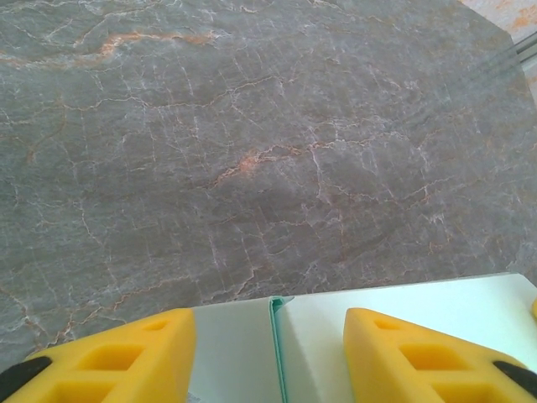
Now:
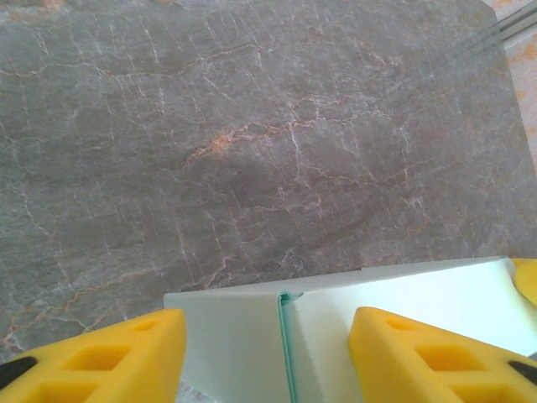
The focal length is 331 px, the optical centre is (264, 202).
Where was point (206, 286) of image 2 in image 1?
[236, 294]
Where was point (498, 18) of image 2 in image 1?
[515, 40]
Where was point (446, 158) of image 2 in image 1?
[467, 176]
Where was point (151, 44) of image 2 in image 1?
[187, 79]
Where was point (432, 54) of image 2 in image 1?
[447, 78]
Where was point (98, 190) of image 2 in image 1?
[142, 205]
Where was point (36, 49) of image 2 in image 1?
[94, 88]
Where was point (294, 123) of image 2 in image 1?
[315, 145]
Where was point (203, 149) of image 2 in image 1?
[232, 169]
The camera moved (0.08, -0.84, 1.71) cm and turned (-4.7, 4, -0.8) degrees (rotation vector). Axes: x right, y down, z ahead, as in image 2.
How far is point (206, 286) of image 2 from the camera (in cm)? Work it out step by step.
Match in image 1: (236, 294)
Lens distortion: small
With the camera's turn undone = (236, 294) rotated by (4.7, -4, 0.8) degrees = (212, 265)
Disparity in y = 265 - 286 = -21 px
Pixels from centre = 265 - 202 = 63 px
Depth = (focal length * move down - pixels from centre * move ahead) / disparity = (331 * (-0.84) - 63 * 1.71) / (-21) = (-278.04 - 107.73) / (-21) = -385.77 / (-21) = 18.4 cm
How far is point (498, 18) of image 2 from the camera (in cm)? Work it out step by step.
Match in image 1: (515, 40)
Lens distortion: small
With the camera's turn undone = (515, 40) rotated by (4.7, -4, 0.8) degrees = (492, 17)
Disparity in x = 492 - 498 = -6 px, too small to triangulate
Depth ~ 59.8 cm
